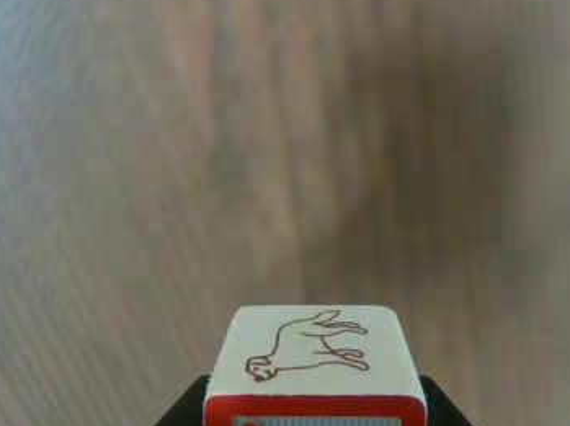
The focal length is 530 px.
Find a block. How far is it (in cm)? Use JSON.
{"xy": [314, 399], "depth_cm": 7.0}
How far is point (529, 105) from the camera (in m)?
0.189
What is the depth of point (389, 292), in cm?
19.0
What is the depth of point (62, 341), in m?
0.154
